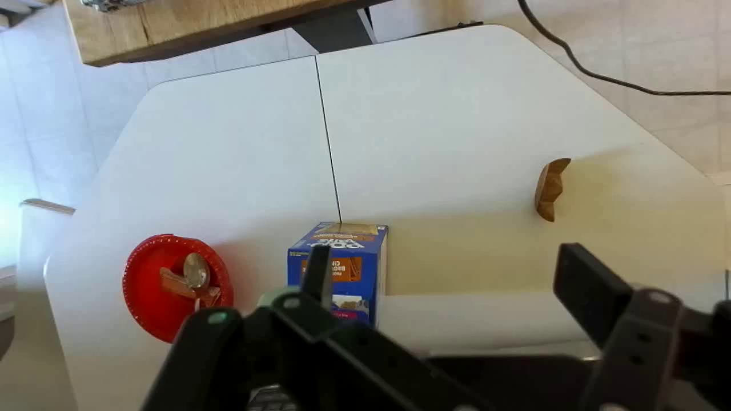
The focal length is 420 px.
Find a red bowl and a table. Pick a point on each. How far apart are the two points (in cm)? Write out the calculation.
Red bowl: pixel (142, 280), depth: about 56.3 cm
Table: pixel (228, 154), depth: about 55.2 cm
Difference across the image: about 20.6 cm
Depth difference = 56.3 - 55.2 = 1.1 cm
Total distance = sqrt(difference across the image^2 + depth difference^2) = sqrt(20.6^2 + 1.1^2) = 20.6 cm
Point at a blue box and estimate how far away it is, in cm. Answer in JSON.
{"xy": [348, 262], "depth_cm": 40.8}
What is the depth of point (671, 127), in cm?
117.1
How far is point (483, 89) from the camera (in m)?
0.498
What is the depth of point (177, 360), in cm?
9.3
